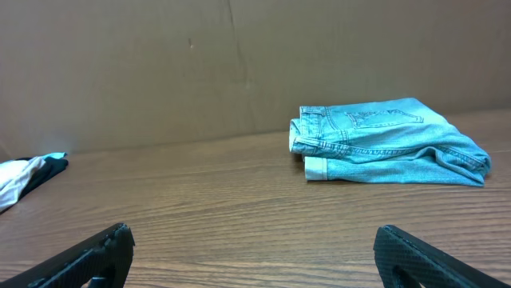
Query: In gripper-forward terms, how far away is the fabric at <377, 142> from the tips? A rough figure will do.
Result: 13 in more.
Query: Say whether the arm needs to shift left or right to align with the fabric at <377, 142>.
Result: The fabric at <377, 142>? right.
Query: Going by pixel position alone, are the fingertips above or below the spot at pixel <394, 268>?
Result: In the picture, the fingertips are above the spot at pixel <394, 268>.
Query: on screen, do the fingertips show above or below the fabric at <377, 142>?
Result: In the image, the fingertips are below the fabric at <377, 142>.
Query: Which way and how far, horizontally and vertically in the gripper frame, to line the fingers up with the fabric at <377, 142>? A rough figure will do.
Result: It's 8 in to the right and 4 in down.
